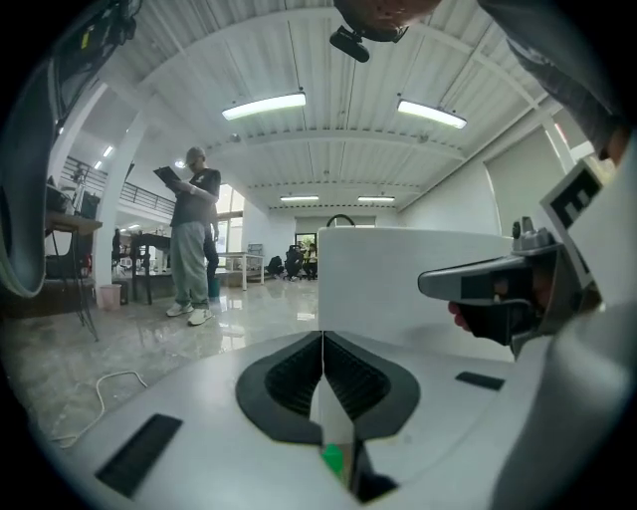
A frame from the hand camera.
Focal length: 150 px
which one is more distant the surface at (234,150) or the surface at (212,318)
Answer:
the surface at (234,150)
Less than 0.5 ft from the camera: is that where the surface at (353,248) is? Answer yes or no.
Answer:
no
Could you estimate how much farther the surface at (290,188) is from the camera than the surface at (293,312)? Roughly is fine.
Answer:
9 ft
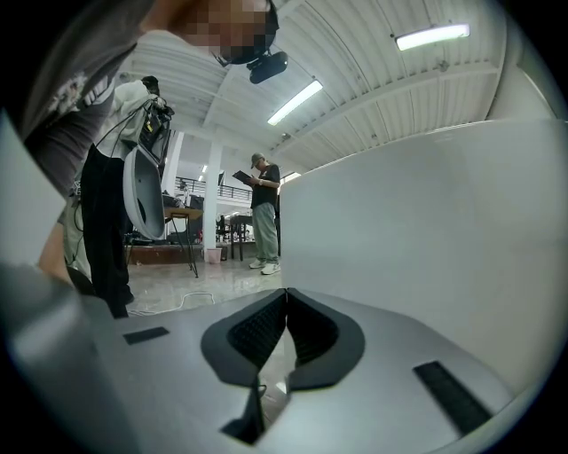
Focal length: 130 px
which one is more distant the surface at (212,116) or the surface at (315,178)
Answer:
the surface at (212,116)
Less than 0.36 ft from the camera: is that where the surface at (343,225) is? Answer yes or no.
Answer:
no
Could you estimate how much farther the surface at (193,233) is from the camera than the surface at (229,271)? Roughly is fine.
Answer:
3 ft
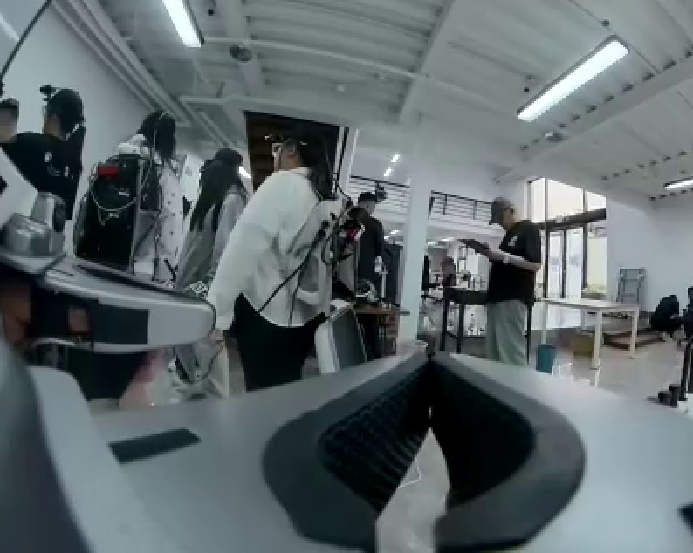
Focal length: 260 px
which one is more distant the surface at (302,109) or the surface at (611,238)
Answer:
the surface at (611,238)
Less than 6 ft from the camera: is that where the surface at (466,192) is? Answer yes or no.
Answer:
no
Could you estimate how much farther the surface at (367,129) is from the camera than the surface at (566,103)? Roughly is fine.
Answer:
4 ft
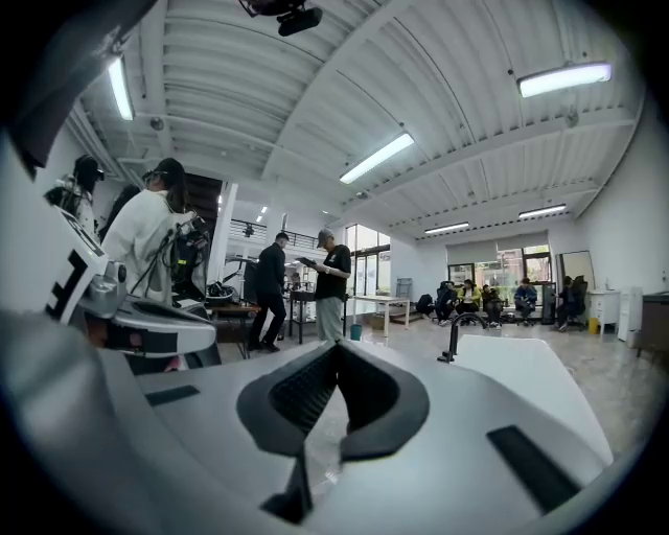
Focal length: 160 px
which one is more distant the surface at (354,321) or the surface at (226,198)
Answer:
the surface at (354,321)
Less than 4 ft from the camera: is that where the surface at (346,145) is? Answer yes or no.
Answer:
no
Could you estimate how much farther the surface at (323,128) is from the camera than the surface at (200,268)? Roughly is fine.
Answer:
3 ft
